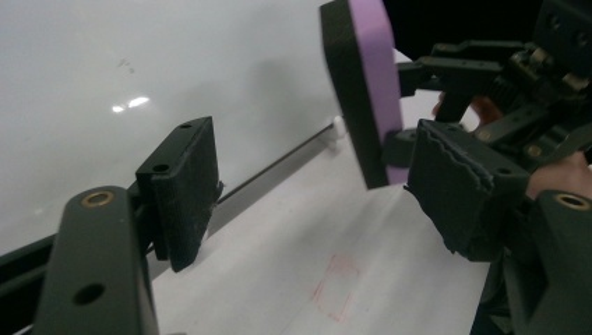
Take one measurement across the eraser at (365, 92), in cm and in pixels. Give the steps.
Real size ≈ 2.9 cm
Edges: (336, 96), (399, 88)
Apparent size = √((399 - 336)² + (96 - 88)²) = 64 px
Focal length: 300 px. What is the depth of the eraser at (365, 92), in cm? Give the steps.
Distance = focal length × real size / apparent size = 300 × 2.9 / 64 = 13.6 cm
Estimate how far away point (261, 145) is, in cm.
22.9
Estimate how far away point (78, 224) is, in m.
0.065
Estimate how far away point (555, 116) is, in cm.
16.2
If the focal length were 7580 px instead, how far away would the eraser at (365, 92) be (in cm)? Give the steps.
Distance = focal length × real size / apparent size = 7580 × 2.9 / 64 = 343.5 cm
